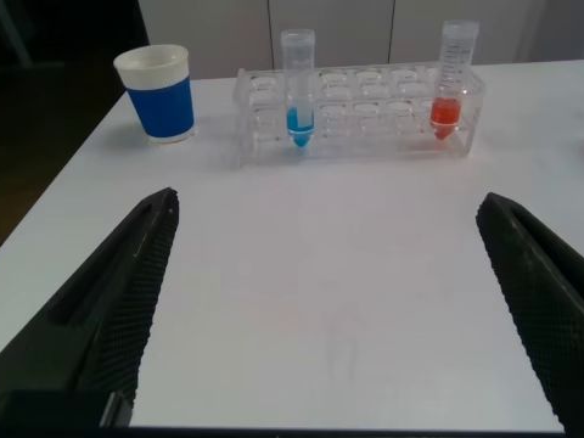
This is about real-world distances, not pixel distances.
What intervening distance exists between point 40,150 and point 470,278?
2278 mm

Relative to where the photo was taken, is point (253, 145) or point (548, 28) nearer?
point (253, 145)

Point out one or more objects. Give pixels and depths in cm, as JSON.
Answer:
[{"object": "blue-and-white paper cup", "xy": [159, 91], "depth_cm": 41.4}]

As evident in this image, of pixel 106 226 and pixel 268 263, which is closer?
pixel 268 263

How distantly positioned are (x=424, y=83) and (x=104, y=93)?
8.395 feet

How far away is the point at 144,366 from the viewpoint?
248 millimetres

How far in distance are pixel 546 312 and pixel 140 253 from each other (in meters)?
0.091

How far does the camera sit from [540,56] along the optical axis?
1.236 metres

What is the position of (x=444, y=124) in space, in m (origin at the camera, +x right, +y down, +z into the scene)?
(0.153, -0.094, 0.393)

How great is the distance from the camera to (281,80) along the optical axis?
0.406 metres

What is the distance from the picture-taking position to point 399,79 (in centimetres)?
40.2

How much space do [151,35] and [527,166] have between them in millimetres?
1067

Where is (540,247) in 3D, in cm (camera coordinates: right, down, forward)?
(5.8, 0.7, 9.2)

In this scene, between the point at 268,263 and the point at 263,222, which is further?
the point at 263,222

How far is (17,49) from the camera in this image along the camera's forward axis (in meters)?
2.864

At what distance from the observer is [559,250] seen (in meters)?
0.090

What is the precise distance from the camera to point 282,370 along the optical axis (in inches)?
9.44

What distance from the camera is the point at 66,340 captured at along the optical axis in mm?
69
